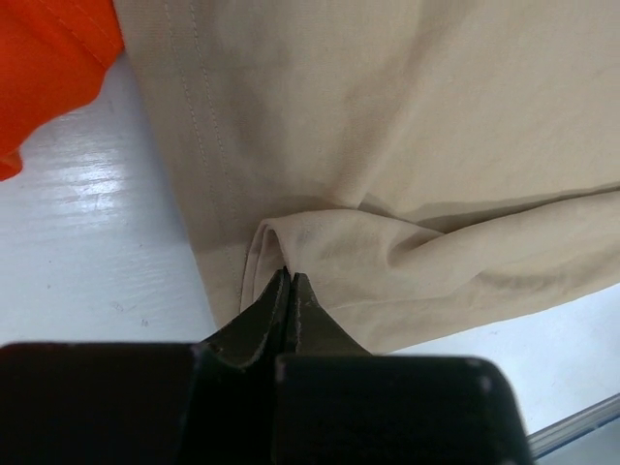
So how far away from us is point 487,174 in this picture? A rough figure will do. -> 8 inches.
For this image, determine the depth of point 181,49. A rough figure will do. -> 5 inches.
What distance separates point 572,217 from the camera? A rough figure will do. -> 9 inches.
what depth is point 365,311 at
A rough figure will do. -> 8 inches.
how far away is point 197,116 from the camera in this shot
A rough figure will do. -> 5 inches.
